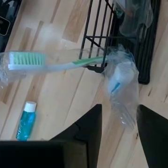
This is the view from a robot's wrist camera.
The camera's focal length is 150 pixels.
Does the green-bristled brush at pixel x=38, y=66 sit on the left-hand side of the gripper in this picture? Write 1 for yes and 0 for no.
1

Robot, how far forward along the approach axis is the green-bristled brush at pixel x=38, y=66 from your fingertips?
Roughly 3.2 cm ahead of the tips.

